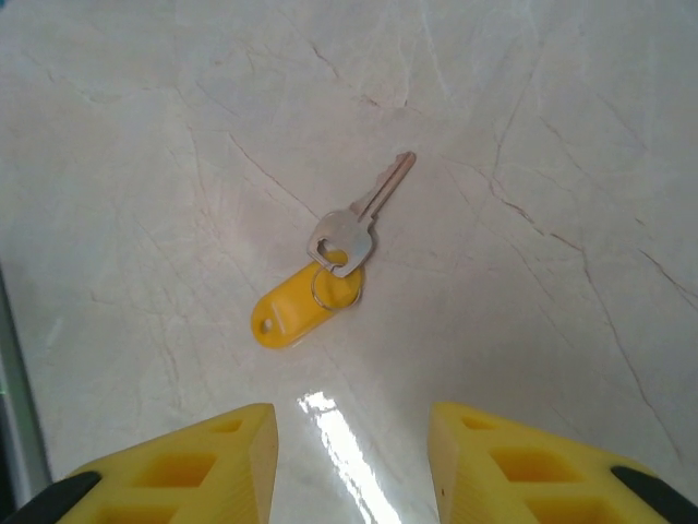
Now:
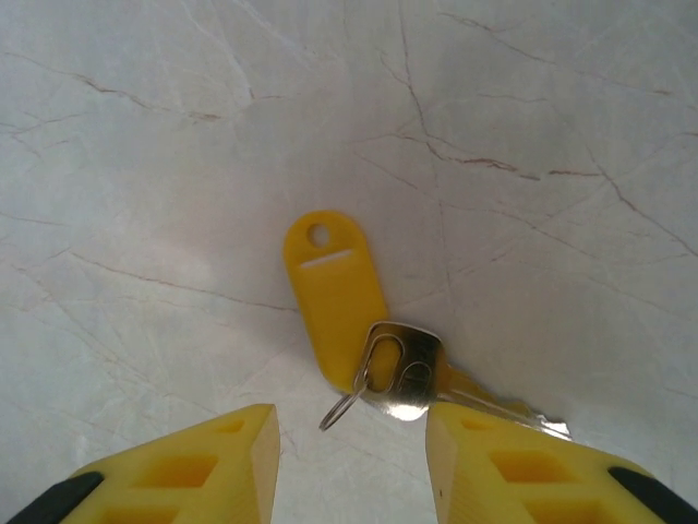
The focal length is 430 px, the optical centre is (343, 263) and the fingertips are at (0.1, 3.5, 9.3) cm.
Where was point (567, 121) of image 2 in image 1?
[577, 210]
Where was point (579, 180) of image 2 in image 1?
[566, 247]
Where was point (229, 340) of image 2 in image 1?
[291, 237]
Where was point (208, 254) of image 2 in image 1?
[318, 178]
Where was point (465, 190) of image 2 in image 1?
[496, 219]
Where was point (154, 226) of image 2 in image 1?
[294, 145]
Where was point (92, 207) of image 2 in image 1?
[263, 115]
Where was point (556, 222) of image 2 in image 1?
[540, 265]
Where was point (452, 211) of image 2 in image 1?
[481, 227]
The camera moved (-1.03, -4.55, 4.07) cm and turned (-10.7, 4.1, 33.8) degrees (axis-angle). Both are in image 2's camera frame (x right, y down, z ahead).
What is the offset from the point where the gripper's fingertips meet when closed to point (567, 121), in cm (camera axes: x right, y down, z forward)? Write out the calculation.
Match in image 1: (577, 210)
Lens distortion: small
With the camera's turn undone = (577, 210) rotated by (10.7, -4.1, -33.8) degrees = (461, 14)
Disparity in y = 14 - 121 = -107 px
Pixels from centre = 14 - 263 = -249 px
Depth = (focal length * move down - pixels from centre * move ahead) / disparity = (430 * (-4.55) - (-249) * 4.07) / (-107) = (-1956.5 - (-1013.43)) / (-107) = -943.07 / (-107) = 8.8 cm
Right of the camera = (x - centre x) * depth / focal length = (567 - 343) * 8.8 / 430 = 4.6 cm
Down from the camera = (y - centre y) * depth / focal length = (121 - 263) * 8.8 / 430 = -2.9 cm
Offset = (right, down, depth) - fingertips = (4.6, -2.9, 8.8) - (0.1, 3.5, 9.3) = (4.5, -6.4, -0.5) cm
Is that point where the fingertips would close? no
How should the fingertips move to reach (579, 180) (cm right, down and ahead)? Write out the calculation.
Match in image 1: (566, 247)
Lens distortion: small
With the camera's turn undone = (566, 247) rotated by (10.7, -4.1, -33.8) degrees = (470, 55)
Disparity in y = 55 - 180 = -125 px
Pixels from centre = 55 - 263 = -208 px
Depth = (focal length * move down - pixels from centre * move ahead) / disparity = (430 * (-4.55) - (-208) * 4.07) / (-125) = (-1956.5 - (-846.56)) / (-125) = -1109.94 / (-125) = 8.9 cm
Right of the camera = (x - centre x) * depth / focal length = (579 - 343) * 8.9 / 430 = 4.9 cm
Down from the camera = (y - centre y) * depth / focal length = (180 - 263) * 8.9 / 430 = -1.7 cm
Offset = (right, down, depth) - fingertips = (4.9, -1.7, 8.9) - (0.1, 3.5, 9.3) = (4.8, -5.2, -0.4) cm
Is that point where the fingertips would close? no
